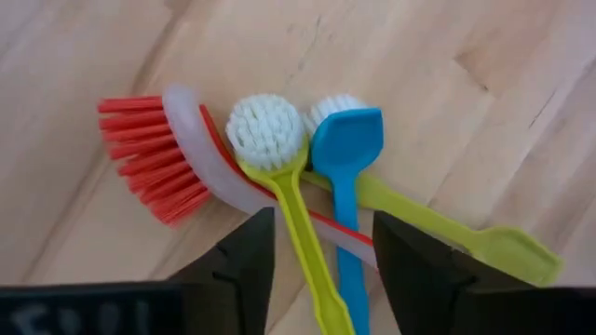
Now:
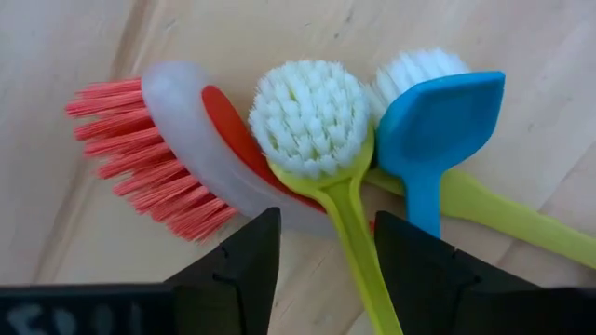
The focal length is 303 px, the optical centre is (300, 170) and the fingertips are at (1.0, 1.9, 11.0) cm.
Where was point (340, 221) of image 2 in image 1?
[285, 204]
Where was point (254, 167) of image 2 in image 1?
[228, 160]
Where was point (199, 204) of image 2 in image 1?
[182, 188]
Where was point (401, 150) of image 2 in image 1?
[327, 157]
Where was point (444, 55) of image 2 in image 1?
[350, 97]
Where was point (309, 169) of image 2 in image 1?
[264, 162]
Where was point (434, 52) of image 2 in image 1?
[345, 95]
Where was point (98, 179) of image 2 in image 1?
[108, 166]
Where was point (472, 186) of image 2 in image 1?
[378, 186]
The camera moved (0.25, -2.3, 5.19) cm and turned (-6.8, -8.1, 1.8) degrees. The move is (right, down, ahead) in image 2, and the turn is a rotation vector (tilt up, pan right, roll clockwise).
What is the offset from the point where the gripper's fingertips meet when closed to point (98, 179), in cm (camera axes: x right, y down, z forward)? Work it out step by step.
Same point in image 1: (108, 166)
Lens distortion: small
With the camera's turn undone = (108, 166) rotated by (6.8, 8.1, -1.8) degrees = (162, 136)
Shift in x = 162 - 98 = 64 px
Pixels from centre = 162 - 300 = -138 px
Depth = (focal length · move right - pixels from centre · move ahead) / shift = (303 · 0.25 - (-138) · 5.19) / 64 = (75.75 - (-716.22)) / 64 = 791.97 / 64 = 12.4 cm
Right of the camera = (x - centre x) · depth / focal length = (98 - 300) · 12.4 / 303 = -8.3 cm
Down from the camera = (y - centre y) · depth / focal length = (179 - 170) · 12.4 / 303 = 0.4 cm
From the fingertips = (right, down, depth) - fingertips = (-8.3, 0.4, 12.4) - (1.0, 1.9, 11.0) = (-9.3, -1.5, 1.4) cm
Is that point where the fingertips would close? no
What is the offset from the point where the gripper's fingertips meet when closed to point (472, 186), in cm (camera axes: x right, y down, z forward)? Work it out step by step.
Same point in image 1: (378, 186)
Lens distortion: small
With the camera's turn undone = (378, 186) rotated by (6.8, 8.1, -1.8) degrees = (426, 147)
Shift in x = 426 - 472 = -46 px
Pixels from centre = 426 - 300 = 126 px
Depth = (focal length · move right - pixels from centre · move ahead) / shift = (303 · 0.25 - 126 · 5.19) / (-46) = (75.75 - 653.94) / (-46) = -578.19 / (-46) = 12.6 cm
Right of the camera = (x - centre x) · depth / focal length = (472 - 300) · 12.6 / 303 = 7.2 cm
Down from the camera = (y - centre y) · depth / focal length = (186 - 170) · 12.6 / 303 = 0.7 cm
From the fingertips = (right, down, depth) - fingertips = (7.2, 0.7, 12.6) - (1.0, 1.9, 11.0) = (6.2, -1.2, 1.6) cm
Is that point where the fingertips would close? no
